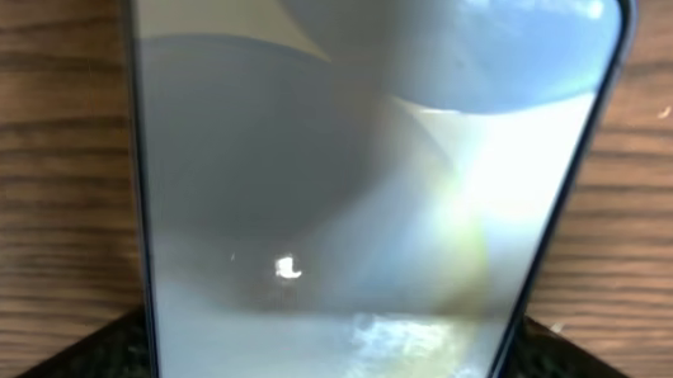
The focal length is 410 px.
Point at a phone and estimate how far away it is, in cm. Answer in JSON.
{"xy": [372, 90], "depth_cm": 6.5}
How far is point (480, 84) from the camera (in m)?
0.065
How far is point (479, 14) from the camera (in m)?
0.060
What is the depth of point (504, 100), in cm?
6.6
